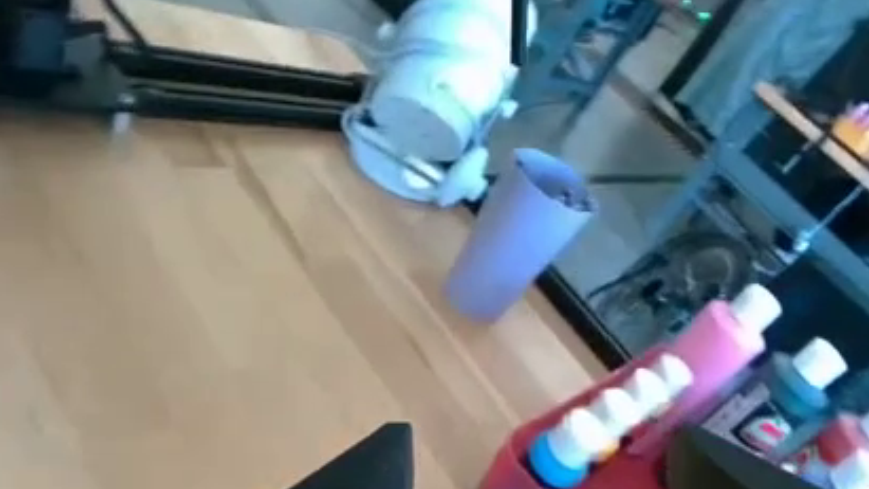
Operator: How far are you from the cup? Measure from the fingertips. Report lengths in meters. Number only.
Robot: 0.421
